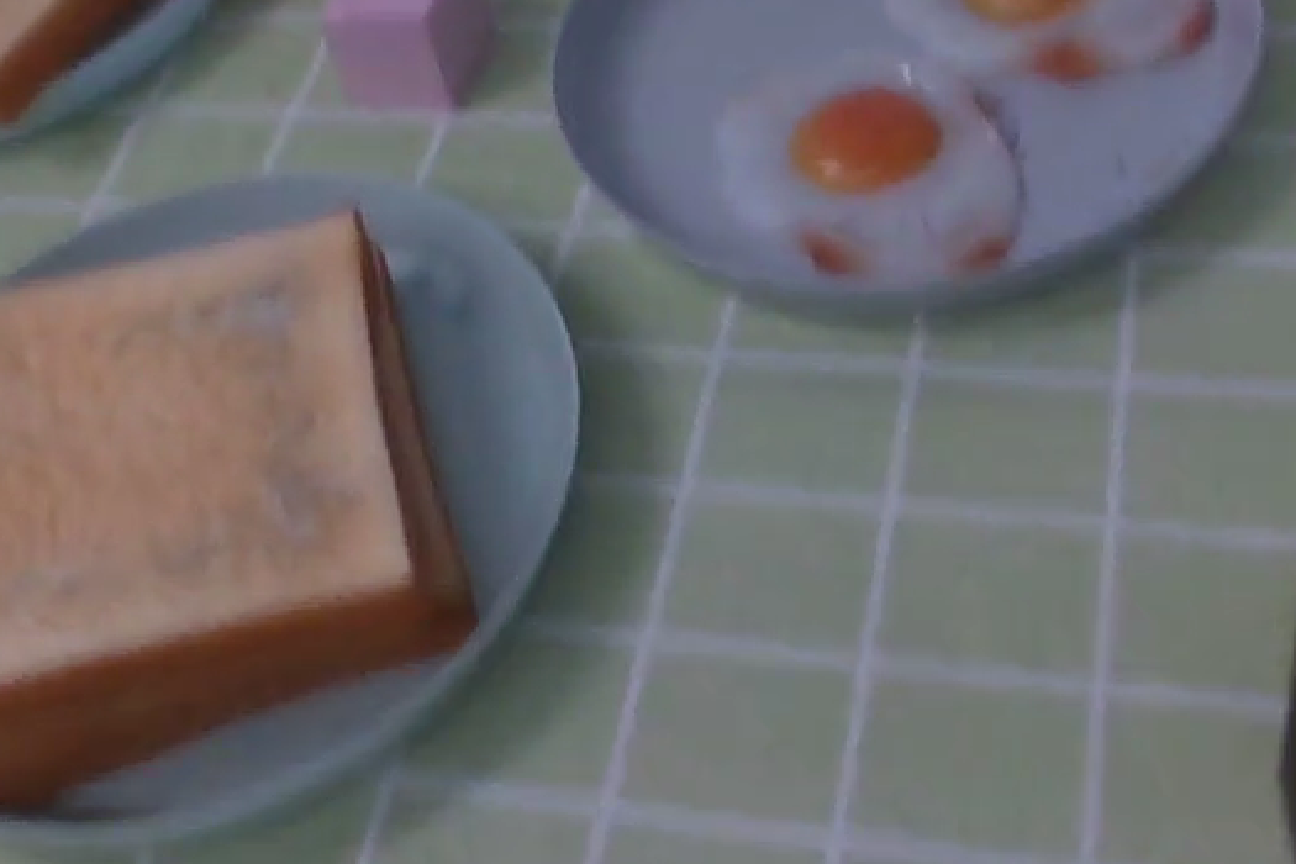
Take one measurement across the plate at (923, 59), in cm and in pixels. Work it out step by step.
Actual size ≈ 18.5 cm
Opposite edges: (560, 120), (1259, 4)
Size in the image = sqrt((1259 - 560)^2 + (120 - 4)^2) = 709 px
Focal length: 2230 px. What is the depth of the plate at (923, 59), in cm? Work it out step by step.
Distance = focal length * actual size / size in the image = 2230 * 18.5 / 709 = 58.2 cm
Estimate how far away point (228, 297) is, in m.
0.537
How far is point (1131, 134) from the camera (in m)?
0.570
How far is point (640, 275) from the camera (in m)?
0.572
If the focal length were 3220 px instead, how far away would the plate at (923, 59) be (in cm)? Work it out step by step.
Distance = focal length * actual size / size in the image = 3220 * 18.5 / 709 = 84.0 cm
